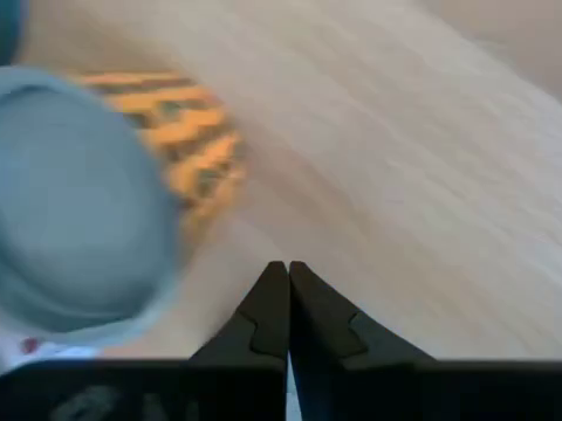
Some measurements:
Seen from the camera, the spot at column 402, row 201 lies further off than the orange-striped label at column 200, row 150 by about three centimetres.
